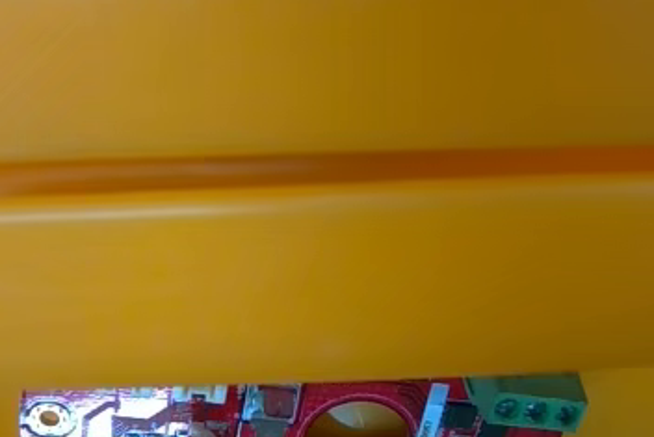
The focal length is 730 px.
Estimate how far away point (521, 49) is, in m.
0.045
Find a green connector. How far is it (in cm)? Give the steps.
Position in the image: (537, 400)
Endpoints: (472, 403), (586, 403)
Span in the image = 586 − 472 = 114 px
True span ≈ 1.7 cm
Distance = focal length × true span ÷ span in the image = 730 × 1.7 ÷ 114 = 10.9 cm
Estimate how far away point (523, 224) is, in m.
0.049
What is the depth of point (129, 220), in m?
0.048
